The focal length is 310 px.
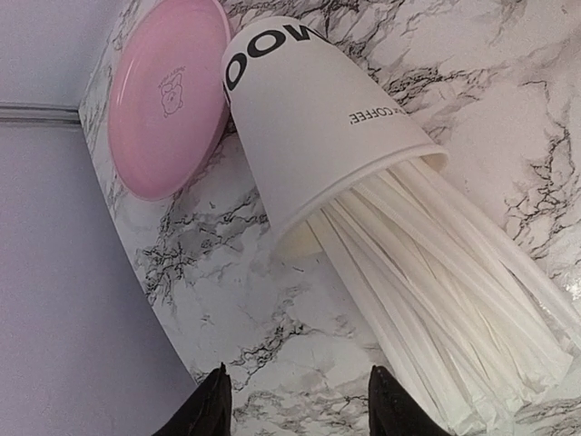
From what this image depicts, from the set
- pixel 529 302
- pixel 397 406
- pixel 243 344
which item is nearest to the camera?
pixel 397 406

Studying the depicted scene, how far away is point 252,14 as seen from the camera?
20.4 cm

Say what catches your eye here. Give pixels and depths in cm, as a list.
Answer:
- tipped straw cup [309,119]: 10.9 cm

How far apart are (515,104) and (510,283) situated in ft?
0.30

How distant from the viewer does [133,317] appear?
1.130ft

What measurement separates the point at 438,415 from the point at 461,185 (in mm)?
134

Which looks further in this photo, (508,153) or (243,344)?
(243,344)

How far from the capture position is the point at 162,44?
25.3 centimetres

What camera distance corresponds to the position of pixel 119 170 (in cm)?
28.2

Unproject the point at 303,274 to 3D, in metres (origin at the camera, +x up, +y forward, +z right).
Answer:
(-0.034, 0.208, 0.005)

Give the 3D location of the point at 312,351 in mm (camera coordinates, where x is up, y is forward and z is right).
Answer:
(-93, 212, 12)

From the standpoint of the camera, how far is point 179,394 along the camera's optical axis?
31.9 centimetres

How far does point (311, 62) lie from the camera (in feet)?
0.39

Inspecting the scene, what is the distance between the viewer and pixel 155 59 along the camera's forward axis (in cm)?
26.3

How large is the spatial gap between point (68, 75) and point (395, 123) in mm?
537

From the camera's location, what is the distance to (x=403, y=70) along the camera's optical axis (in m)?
0.15

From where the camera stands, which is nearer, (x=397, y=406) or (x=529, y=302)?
(x=397, y=406)

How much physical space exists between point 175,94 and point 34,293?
11.19 inches
